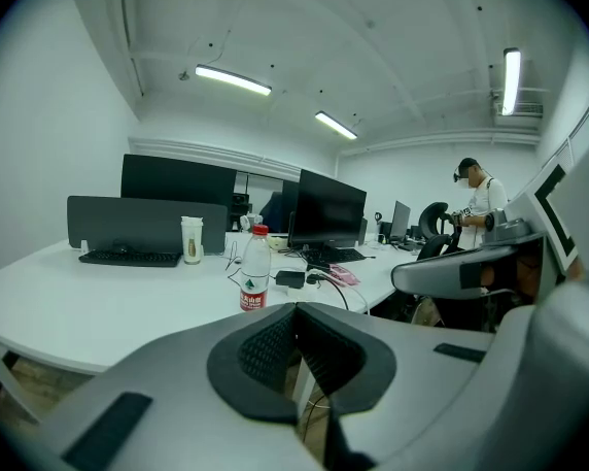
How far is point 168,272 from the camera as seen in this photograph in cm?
46.9

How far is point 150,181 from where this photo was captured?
56.7cm

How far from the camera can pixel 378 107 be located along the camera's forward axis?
7.915 feet

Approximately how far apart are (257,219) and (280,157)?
2.871 metres

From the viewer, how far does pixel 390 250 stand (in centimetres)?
130.8

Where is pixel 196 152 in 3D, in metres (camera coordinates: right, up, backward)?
(-1.867, 1.573, -2.420)

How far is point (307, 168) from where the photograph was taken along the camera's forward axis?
156.17 inches

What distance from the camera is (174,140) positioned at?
6.849 feet

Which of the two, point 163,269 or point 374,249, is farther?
point 374,249

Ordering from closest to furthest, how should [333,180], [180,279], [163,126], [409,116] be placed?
1. [180,279]
2. [333,180]
3. [163,126]
4. [409,116]

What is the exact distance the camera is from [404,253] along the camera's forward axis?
1.303 meters

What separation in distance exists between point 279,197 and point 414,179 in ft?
10.198

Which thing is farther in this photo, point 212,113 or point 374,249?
point 212,113

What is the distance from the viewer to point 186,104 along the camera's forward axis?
2106mm

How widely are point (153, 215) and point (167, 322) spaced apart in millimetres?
498

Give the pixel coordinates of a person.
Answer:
(475, 200)

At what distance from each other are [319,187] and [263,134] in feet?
10.665

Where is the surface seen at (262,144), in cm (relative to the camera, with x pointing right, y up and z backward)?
(-74.2, 208.0, -319.9)
